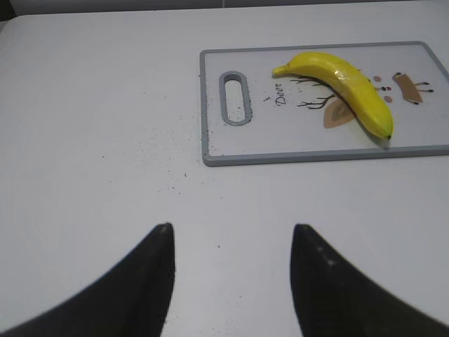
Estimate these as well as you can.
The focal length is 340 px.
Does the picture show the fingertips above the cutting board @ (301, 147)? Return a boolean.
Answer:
False.
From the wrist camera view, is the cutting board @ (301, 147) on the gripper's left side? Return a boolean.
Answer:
False
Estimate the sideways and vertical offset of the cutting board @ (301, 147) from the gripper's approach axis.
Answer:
Right: 8.8 cm and down: 6.2 cm.
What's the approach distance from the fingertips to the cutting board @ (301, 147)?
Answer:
Around 30.0 cm.
